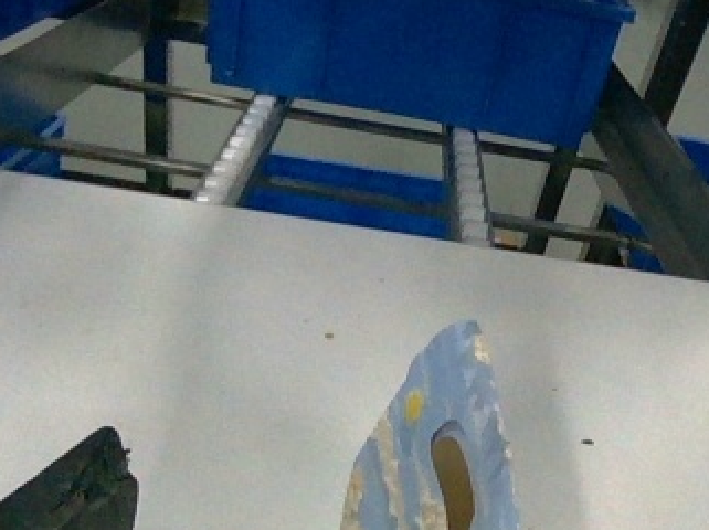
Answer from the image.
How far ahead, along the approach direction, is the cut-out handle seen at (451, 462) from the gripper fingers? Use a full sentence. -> The fingertips would come level with the cut-out handle seen at (451, 462) after a forward move of 13.9 cm.
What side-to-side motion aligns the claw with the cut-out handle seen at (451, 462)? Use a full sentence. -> Compared with the fingertips, the cut-out handle seen at (451, 462) sits off to the side by 0.1 cm left.
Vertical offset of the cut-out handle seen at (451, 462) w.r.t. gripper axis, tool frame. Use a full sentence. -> On the wrist cam picture, the cut-out handle seen at (451, 462) is away from where the fingers aim, vertically, by 13.4 cm down.
